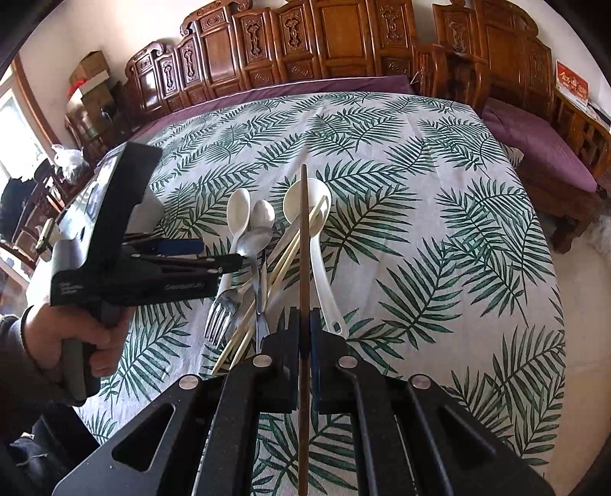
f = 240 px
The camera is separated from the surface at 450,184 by 10 inches.
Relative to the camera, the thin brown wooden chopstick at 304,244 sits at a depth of 6 inches.
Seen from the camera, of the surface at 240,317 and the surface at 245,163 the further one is the surface at 245,163.
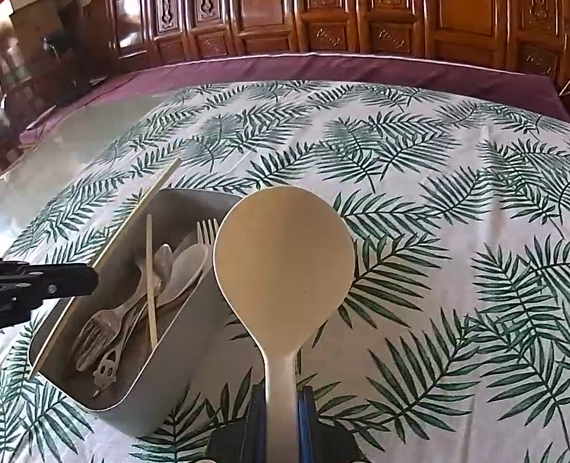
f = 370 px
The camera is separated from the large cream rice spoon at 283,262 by 5 inches.
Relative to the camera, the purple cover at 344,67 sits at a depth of 40 inches.
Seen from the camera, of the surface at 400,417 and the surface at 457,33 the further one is the surface at 457,33.
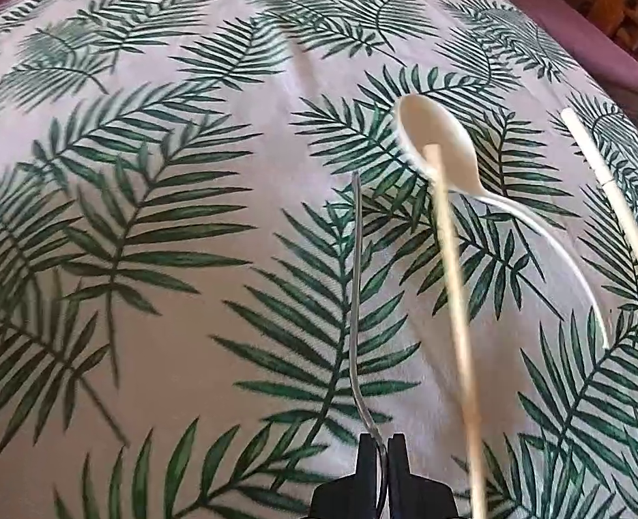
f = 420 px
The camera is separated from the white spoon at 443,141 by 8 inches.
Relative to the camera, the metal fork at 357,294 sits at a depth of 7 inches.
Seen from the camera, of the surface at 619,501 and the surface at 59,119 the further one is the surface at 59,119.
